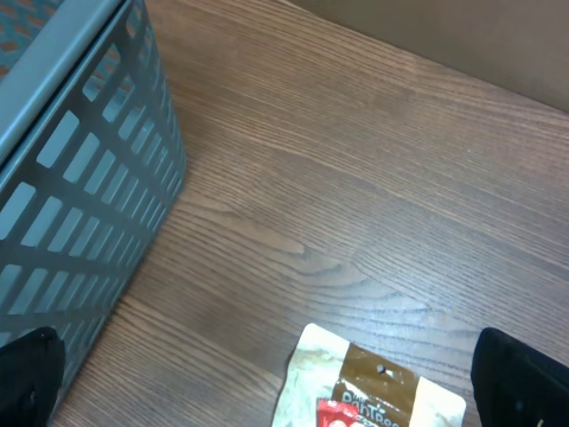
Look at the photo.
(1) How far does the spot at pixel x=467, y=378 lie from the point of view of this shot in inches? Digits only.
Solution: 14.3
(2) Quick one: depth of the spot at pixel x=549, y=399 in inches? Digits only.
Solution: 2.8
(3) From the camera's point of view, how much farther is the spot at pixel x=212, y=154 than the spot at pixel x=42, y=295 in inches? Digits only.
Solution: 7.7
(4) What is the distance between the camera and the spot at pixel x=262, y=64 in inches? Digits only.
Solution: 17.4
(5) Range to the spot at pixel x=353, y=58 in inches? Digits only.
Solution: 17.6
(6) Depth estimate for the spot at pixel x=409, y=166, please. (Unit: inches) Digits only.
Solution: 16.3
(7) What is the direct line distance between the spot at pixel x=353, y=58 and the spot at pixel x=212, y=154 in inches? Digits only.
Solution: 7.8
